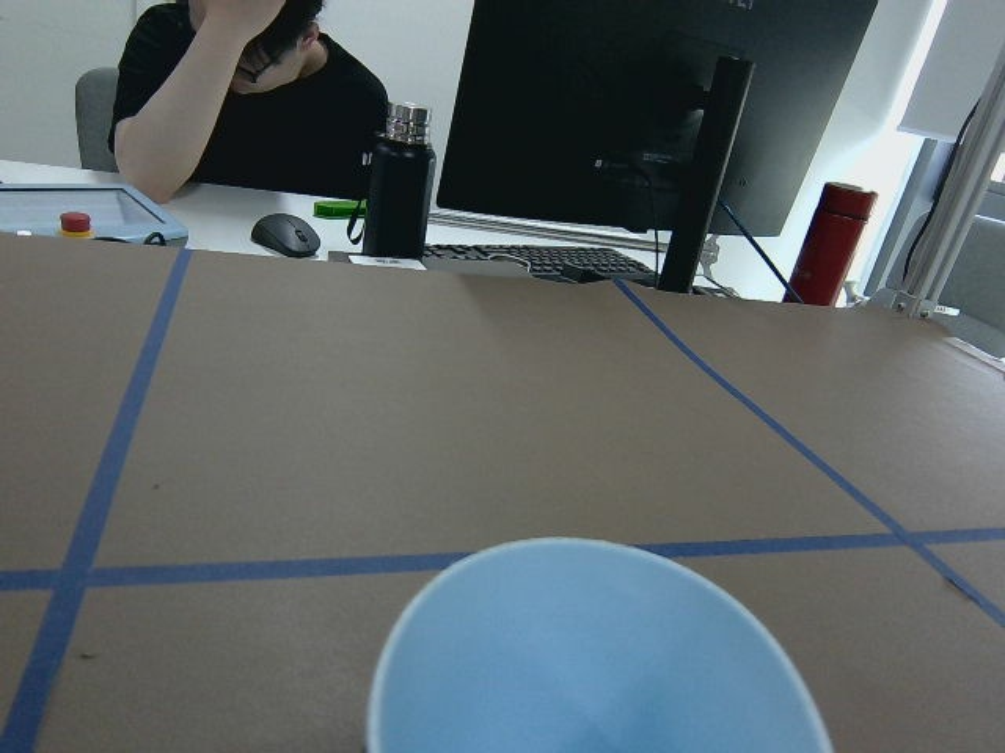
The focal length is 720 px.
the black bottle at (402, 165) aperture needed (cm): 7
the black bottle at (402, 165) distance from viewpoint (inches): 30
